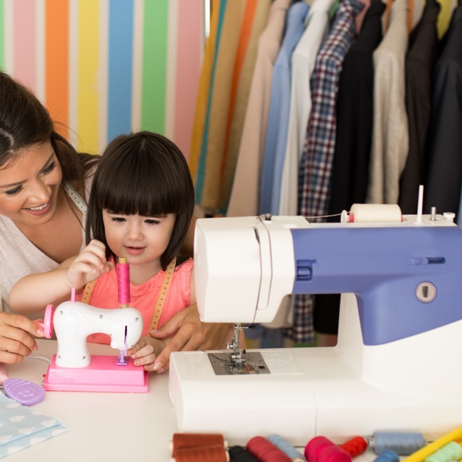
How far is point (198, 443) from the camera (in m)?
1.167
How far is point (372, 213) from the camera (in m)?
1.296
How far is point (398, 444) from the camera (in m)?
1.210
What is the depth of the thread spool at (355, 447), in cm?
119.5
